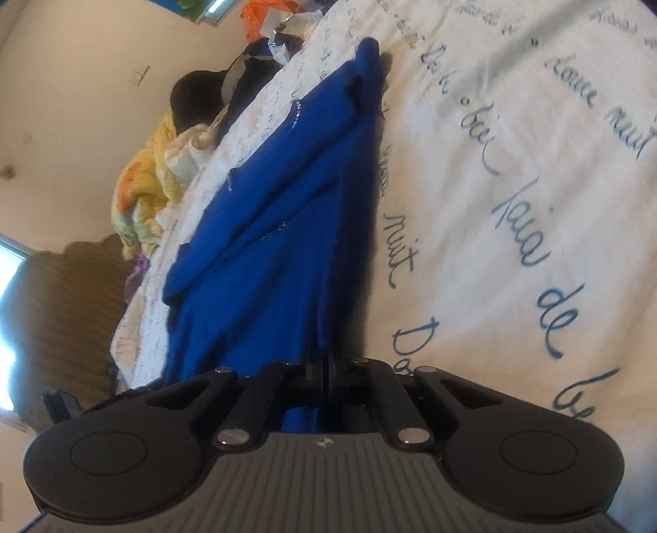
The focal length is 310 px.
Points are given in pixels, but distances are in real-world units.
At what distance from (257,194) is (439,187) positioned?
202 mm

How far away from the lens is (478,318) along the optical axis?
0.355 ft

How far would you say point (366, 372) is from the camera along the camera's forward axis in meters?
0.095

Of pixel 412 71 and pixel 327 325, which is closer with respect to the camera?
pixel 327 325

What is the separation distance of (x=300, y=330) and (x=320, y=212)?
87 mm

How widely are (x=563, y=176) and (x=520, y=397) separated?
0.088 metres

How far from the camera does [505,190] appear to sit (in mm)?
114

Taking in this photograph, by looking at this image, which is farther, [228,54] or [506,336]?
[228,54]

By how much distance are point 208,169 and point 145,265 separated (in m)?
0.578

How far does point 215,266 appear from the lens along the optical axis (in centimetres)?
34.9

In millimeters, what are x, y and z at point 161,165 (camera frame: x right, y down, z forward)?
(-574, -383, 902)

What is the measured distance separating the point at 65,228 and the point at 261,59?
2065 millimetres

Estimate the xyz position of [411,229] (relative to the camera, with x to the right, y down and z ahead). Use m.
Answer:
(0.043, -0.024, 0.150)

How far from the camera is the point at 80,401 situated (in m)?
0.949

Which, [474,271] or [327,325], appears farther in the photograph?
[327,325]

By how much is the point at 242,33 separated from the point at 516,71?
7.714 feet

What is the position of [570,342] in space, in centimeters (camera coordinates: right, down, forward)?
(8.1, 2.2, 7.7)

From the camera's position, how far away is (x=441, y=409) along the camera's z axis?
2.65 inches

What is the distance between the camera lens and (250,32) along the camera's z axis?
3.690 ft

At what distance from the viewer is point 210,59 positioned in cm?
169.0

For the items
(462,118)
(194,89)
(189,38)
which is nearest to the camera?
(462,118)

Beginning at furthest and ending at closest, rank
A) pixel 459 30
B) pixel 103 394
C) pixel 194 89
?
1. pixel 103 394
2. pixel 194 89
3. pixel 459 30

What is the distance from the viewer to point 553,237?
9.2 cm
